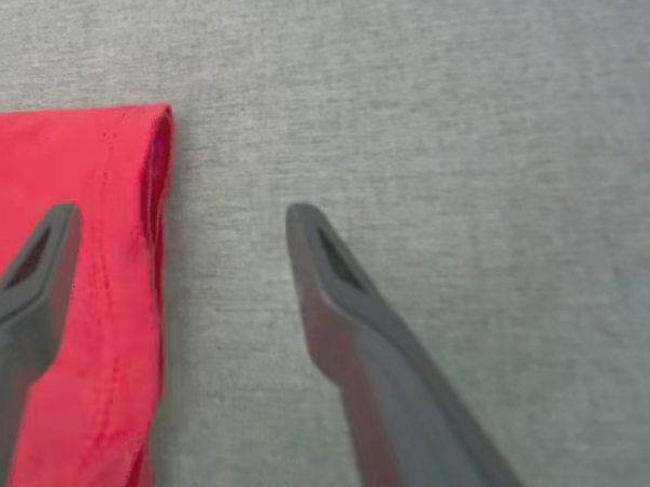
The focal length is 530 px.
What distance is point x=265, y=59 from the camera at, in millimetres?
Somewhere near 152 millimetres.
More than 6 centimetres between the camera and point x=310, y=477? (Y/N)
Y
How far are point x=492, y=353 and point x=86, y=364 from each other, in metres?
Roughly 0.100 metres.
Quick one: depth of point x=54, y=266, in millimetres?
About 81 millimetres from the camera.
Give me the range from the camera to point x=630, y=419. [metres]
Roughly 0.140 metres.
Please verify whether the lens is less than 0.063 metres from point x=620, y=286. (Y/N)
N
